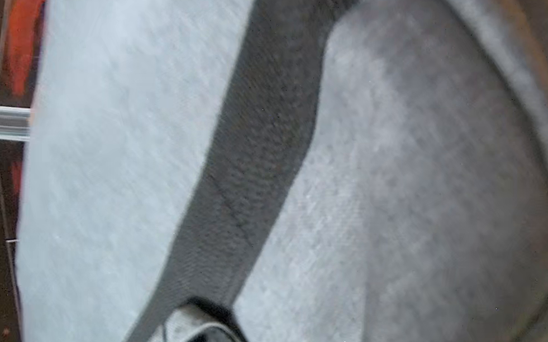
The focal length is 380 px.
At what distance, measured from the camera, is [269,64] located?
0.096 metres

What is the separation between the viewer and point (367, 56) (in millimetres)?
72

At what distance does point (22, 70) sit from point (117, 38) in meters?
0.637

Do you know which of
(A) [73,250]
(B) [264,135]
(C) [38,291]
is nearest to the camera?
(B) [264,135]

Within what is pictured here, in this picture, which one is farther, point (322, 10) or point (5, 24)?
point (5, 24)

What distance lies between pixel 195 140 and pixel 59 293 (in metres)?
0.166

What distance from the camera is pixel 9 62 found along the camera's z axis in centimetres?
67.8

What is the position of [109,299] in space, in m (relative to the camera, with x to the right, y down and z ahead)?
(-0.072, 0.056, 0.186)

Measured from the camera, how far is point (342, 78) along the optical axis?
78 millimetres

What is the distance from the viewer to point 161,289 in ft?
0.492

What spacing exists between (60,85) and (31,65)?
0.555 metres

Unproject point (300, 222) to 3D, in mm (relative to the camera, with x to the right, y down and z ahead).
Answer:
(8, 13, 97)

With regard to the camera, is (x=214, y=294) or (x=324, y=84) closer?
(x=324, y=84)

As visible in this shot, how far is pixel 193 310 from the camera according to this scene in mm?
136

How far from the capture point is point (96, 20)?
174 mm

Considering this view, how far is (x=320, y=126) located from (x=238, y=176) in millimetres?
33

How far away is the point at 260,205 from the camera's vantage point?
0.351ft

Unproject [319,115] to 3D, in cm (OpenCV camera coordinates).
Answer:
(1.1, -1.2, 8.7)

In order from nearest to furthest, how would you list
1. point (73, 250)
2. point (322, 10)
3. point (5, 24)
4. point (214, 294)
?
point (322, 10)
point (214, 294)
point (73, 250)
point (5, 24)

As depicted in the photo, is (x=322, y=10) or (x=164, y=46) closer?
(x=322, y=10)

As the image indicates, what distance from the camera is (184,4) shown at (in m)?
0.119

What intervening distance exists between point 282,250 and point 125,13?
9.9 cm
